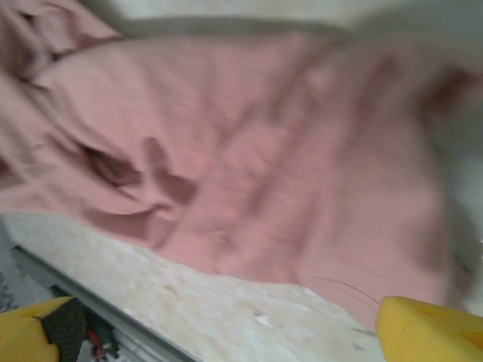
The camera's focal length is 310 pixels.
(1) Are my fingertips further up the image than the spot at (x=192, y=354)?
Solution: Yes.
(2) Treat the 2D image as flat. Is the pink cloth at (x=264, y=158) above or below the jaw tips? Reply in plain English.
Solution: The pink cloth at (x=264, y=158) appears above the jaw tips in the 2D image.
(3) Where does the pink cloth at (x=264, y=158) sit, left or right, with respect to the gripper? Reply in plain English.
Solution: In this image, the pink cloth sits on the gripper's right.
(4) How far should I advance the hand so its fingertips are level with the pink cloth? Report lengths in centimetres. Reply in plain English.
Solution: The gripper's remaining advance to be level with the pink cloth is 6.7 cm.
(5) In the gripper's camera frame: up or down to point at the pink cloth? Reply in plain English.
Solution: Seen from the hand camera, aiming at the pink cloth calls for a shift up.
